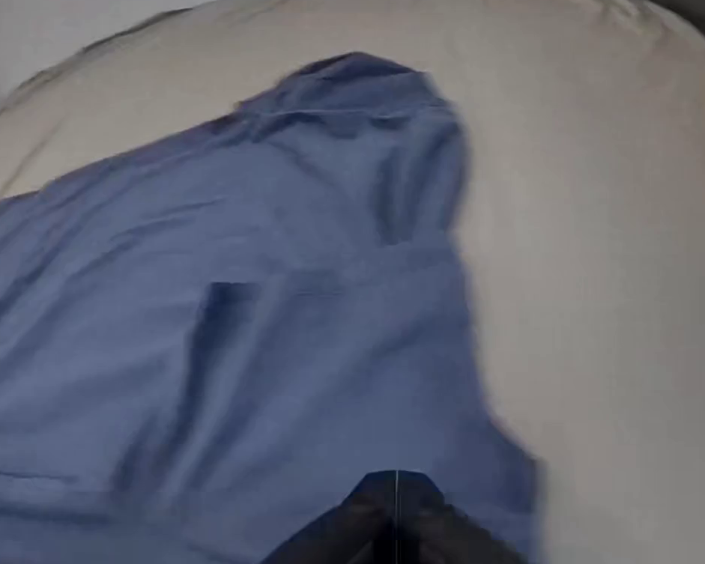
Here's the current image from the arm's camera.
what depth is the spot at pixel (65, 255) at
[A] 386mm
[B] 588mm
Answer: A
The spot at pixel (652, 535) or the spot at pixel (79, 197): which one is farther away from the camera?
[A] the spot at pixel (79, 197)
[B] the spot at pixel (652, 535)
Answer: A
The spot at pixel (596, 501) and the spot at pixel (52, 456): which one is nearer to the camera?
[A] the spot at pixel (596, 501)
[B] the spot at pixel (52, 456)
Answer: A
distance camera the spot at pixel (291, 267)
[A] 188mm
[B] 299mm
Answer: B
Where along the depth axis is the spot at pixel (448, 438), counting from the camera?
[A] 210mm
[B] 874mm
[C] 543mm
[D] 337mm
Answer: A
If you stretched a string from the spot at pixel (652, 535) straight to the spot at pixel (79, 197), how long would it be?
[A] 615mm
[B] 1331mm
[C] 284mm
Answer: A
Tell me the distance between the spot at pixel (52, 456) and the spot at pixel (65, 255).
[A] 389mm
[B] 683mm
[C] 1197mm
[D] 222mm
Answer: D
